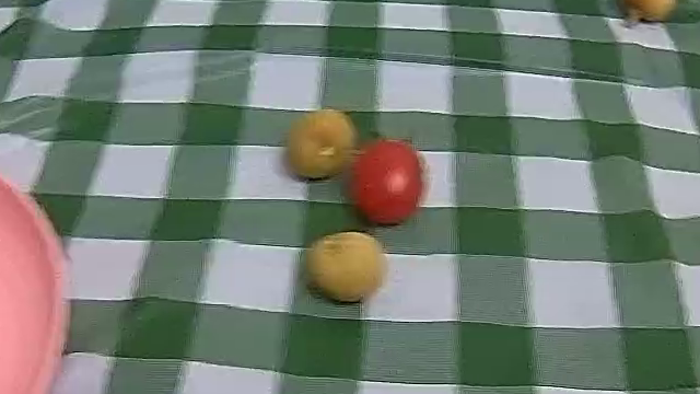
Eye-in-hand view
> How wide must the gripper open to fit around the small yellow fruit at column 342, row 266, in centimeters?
It measures about 2.9 cm.
